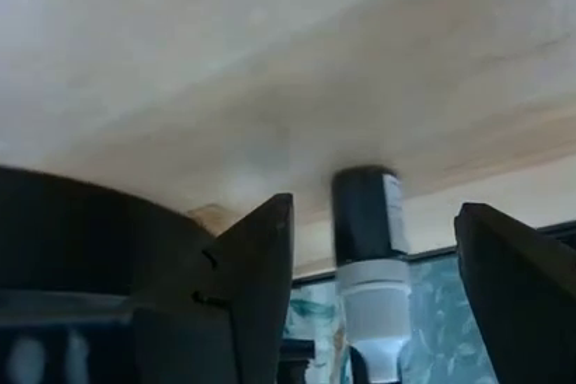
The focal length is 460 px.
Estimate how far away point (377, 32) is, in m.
0.068
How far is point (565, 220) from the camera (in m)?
0.162
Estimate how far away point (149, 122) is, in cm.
8.7
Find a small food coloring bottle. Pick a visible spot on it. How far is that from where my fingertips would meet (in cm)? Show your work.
Where the fingertips would meet: at (381, 217), depth ≈ 11.0 cm
Small food coloring bottle: at (366, 231), depth ≈ 9.9 cm
Forward = object depth - fingertip depth = 9.9 - 11.0 = -1.1 cm
Right of the fingertips ≈ -0.4 cm
Down from the fingertips ≈ 0.2 cm
Distance = √(forward² + right² + down²) = √((-1.1)² + (-0.4)² + 0.2²) = 1.2 cm
